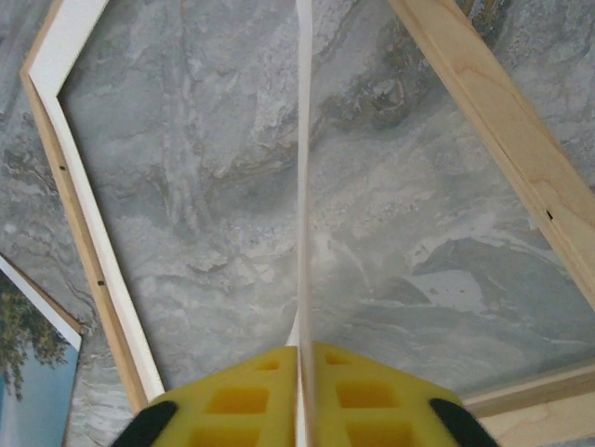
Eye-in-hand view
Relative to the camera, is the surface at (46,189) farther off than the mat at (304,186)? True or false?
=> True
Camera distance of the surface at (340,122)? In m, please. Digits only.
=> 0.199
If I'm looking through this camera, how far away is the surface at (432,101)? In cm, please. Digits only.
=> 17.2
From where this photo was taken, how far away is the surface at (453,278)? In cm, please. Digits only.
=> 17.1
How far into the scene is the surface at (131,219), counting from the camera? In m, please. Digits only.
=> 0.306
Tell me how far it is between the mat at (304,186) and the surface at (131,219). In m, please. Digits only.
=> 0.174
